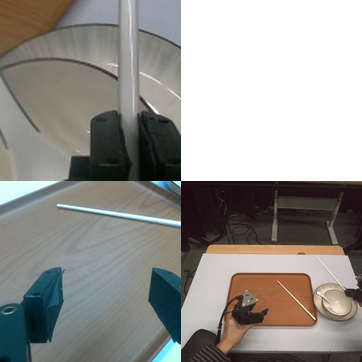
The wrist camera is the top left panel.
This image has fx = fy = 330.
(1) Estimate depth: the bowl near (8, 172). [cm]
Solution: Roughly 18.2 cm from the viewpoint.
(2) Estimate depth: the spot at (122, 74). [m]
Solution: It's 0.107 m away.
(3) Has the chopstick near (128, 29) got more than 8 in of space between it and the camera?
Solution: nope
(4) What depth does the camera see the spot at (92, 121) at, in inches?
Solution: Close to 3.9 in.
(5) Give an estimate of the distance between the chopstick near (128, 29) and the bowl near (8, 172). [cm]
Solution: ~11.5 cm
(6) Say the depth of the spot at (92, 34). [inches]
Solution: I'd say 8.9 in.
